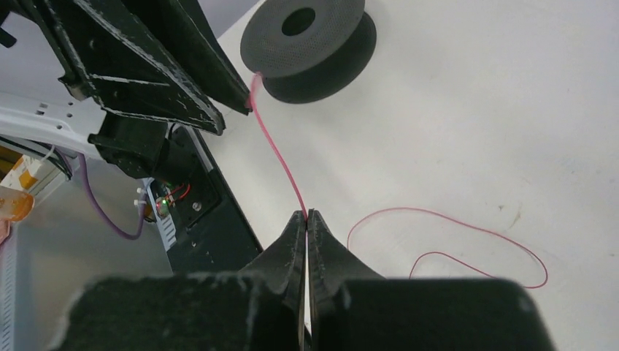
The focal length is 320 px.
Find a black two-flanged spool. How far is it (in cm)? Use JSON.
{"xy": [308, 42], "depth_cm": 41.9}
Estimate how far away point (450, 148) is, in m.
0.348
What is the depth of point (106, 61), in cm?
17.4
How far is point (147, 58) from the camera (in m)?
0.156
